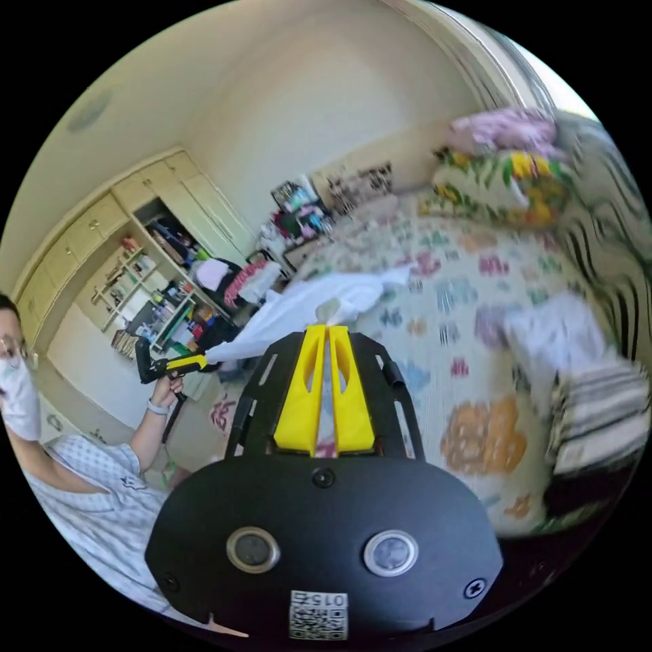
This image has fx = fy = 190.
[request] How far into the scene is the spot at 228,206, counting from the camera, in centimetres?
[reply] about 216 cm
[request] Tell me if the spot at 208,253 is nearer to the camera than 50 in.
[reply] no
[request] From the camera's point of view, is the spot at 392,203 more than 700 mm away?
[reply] yes
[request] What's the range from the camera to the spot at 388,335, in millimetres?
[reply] about 518 mm
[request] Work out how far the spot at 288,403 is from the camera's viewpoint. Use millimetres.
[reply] about 72 mm
